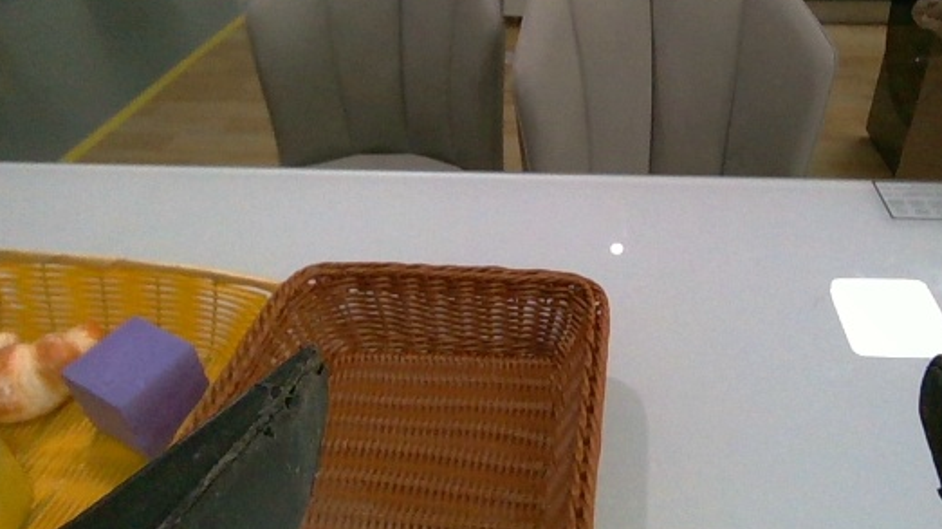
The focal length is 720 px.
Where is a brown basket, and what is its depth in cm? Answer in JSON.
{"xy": [450, 519], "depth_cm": 43.3}
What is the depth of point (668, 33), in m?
1.033
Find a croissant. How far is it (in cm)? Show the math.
Location: (26, 383)
Edges: (41, 337), (48, 413)
Size in pixels = sqrt((48 - 41)^2 + (413 - 337)^2) = 76 px
Actual size: about 5.5 cm
Depth = focal length * actual size / size in pixels = 720 * 5.5 / 76 = 52.1 cm
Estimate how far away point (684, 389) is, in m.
0.537
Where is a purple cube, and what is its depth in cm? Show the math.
Location: (141, 380)
Edges: (101, 428), (166, 332)
Size in pixels = sqrt((166 - 101)^2 + (428 - 332)^2) = 116 px
Actual size: about 7.4 cm
Depth = focal length * actual size / size in pixels = 720 * 7.4 / 116 = 45.9 cm
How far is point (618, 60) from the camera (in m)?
1.039
